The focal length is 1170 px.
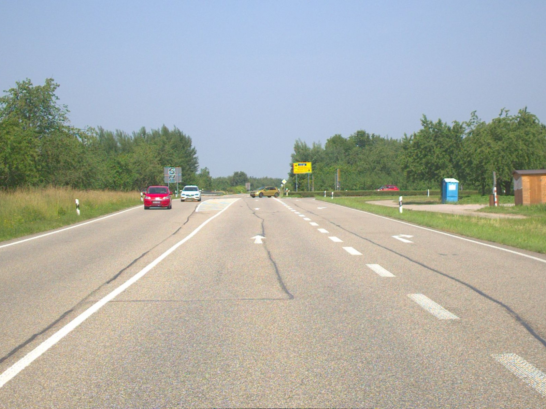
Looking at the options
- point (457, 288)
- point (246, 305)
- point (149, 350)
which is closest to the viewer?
point (149, 350)

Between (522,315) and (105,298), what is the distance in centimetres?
581

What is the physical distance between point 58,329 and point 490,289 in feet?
23.9

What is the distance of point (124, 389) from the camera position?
900 cm

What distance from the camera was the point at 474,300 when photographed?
51.5ft

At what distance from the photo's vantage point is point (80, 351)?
11141 millimetres

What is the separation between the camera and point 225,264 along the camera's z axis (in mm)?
23068

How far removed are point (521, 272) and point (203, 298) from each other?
6726 millimetres

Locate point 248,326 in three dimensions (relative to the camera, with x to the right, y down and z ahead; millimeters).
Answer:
(-273, 1342, 12934)

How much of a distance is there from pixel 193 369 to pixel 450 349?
2.62m

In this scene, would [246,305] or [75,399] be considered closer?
[75,399]

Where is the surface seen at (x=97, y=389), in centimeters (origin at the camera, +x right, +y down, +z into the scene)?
(-135, 142, 901)

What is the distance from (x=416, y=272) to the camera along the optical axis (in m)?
20.8

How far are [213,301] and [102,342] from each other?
4.21 meters

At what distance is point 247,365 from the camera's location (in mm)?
10167

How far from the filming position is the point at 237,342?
11.5 m

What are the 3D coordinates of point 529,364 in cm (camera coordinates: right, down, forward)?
(224, 138, 1020)

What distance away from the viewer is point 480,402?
8454 millimetres

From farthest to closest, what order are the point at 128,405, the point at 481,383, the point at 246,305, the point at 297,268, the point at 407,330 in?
1. the point at 297,268
2. the point at 246,305
3. the point at 407,330
4. the point at 481,383
5. the point at 128,405

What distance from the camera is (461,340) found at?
11735mm

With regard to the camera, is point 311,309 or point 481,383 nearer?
point 481,383

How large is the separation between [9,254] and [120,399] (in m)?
19.1

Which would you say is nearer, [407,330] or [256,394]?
[256,394]
